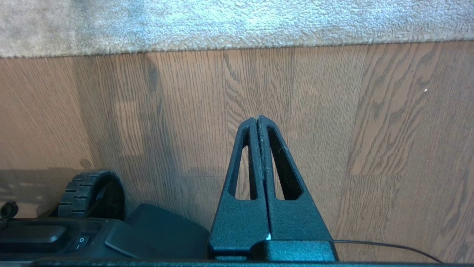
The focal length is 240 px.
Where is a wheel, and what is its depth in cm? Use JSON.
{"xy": [93, 198], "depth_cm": 45.1}
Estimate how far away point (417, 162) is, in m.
0.50
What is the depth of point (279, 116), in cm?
47.0
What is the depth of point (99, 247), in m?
0.33
